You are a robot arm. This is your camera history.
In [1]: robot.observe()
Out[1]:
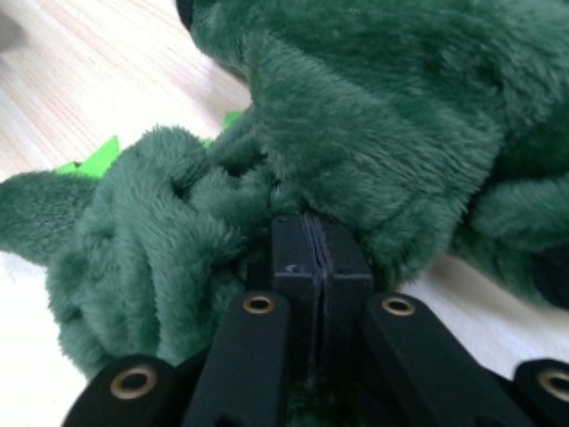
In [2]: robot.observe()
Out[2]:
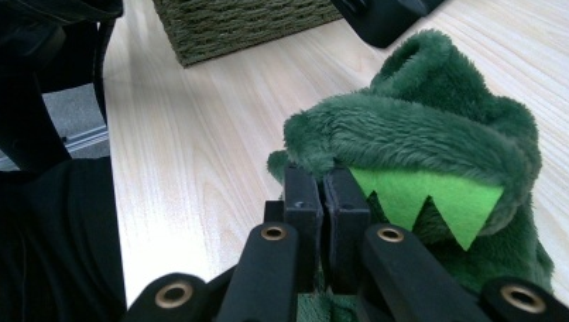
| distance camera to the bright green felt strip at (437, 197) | 91 millimetres. |
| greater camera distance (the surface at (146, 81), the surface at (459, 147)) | The surface at (146, 81). |
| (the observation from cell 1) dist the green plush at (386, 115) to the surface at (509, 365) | 78 millimetres. |
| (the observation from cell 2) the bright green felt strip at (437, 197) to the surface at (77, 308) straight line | 328 millimetres. |
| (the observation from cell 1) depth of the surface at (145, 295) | 83 millimetres. |
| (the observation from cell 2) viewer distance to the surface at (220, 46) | 319 millimetres. |
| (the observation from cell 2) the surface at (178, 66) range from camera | 331 millimetres. |
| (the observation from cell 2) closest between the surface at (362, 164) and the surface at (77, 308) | The surface at (362, 164). |
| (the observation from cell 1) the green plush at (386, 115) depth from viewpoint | 94 millimetres. |
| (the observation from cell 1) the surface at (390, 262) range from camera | 86 millimetres. |
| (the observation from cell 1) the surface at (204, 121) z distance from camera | 148 millimetres. |
